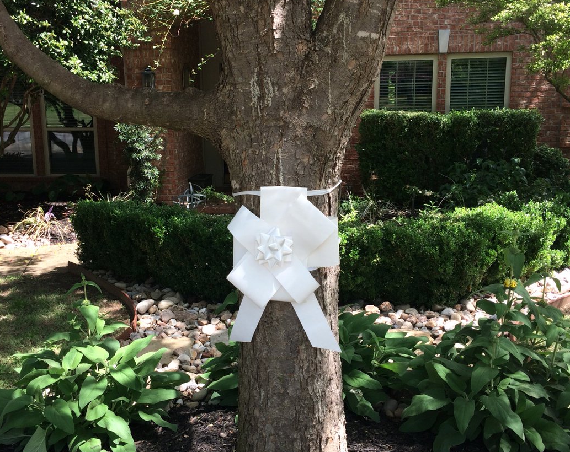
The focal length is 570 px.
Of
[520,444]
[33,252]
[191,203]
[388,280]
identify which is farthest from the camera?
[191,203]

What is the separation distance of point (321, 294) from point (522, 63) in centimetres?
818

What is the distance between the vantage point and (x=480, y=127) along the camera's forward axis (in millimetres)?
8361

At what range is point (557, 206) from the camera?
19.3 ft

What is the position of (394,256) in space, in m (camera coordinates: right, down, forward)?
(0.94, 0.26, 4.95)

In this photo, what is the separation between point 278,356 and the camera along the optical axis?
2146 mm

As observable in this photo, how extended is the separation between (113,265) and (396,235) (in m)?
2.96

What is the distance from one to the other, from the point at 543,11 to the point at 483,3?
3.49 feet

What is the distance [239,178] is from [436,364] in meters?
1.25

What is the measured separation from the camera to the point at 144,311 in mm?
5131

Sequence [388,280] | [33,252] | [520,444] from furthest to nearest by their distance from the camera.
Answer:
[33,252] → [388,280] → [520,444]

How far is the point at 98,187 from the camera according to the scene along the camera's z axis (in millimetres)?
10139

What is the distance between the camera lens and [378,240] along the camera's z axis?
16.1ft

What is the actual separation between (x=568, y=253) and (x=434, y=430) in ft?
13.3

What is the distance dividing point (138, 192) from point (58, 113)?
3247mm

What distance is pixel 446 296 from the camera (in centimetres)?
498

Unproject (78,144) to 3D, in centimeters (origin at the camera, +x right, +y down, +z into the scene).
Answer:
(-388, -153, 1086)

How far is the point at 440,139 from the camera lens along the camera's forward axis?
330 inches

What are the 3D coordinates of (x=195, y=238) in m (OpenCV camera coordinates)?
(-0.81, 0.11, 5.21)

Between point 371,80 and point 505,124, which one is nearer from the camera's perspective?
point 371,80

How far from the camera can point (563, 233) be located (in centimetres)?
589

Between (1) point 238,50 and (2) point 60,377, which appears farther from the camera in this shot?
(2) point 60,377

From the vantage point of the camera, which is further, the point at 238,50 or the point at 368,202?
the point at 368,202
